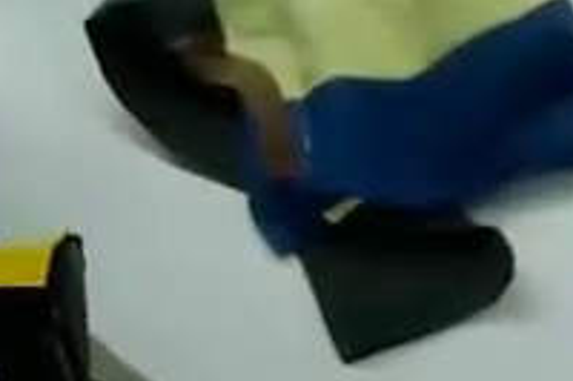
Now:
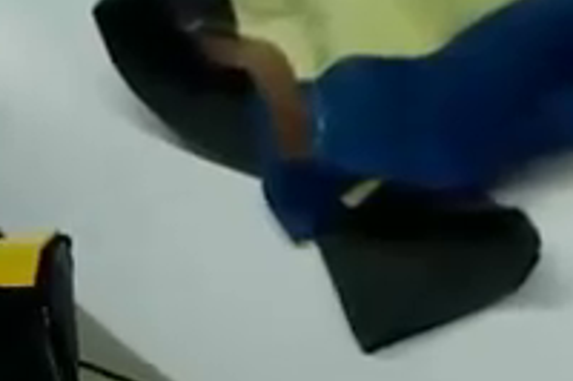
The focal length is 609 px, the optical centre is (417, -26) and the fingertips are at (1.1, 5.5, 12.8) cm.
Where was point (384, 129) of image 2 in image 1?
[367, 150]
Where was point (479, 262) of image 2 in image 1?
[457, 277]
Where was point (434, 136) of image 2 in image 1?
[415, 156]
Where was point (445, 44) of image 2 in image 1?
[428, 68]
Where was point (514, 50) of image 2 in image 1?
[494, 75]
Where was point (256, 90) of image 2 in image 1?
[243, 107]
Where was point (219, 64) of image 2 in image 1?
[207, 81]
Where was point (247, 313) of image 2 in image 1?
[232, 324]
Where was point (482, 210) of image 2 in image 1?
[459, 228]
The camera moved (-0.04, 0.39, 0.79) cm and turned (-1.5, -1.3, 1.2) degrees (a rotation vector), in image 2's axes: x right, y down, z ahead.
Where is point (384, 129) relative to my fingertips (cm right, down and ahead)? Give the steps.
In image 1: (367, 150)
Lens distortion: small
Corrected for the turn = (367, 150) rotated by (1.5, 1.3, -1.2) degrees = (385, 133)
Disparity in y = 133 - 129 = 4 px, too small to triangulate
Depth by eye: about 23.0 cm
Right of the camera: about -1.3 cm
Down from the camera: about 6.0 cm
Offset = (right, down, depth) - fingertips = (-1.3, 6.0, 23.0) - (1.1, 5.5, 12.8) = (-2.4, 0.5, 10.2) cm
Between the fingers? no
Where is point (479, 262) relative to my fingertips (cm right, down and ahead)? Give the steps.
In image 1: (457, 277)
Lens distortion: too large to triangulate
Depth by eye: about 20.0 cm
Right of the camera: about 2.2 cm
Down from the camera: about 10.3 cm
Offset = (right, down, depth) - fingertips = (2.2, 10.3, 20.0) - (1.1, 5.5, 12.8) = (1.1, 4.8, 7.2) cm
Between the fingers? no
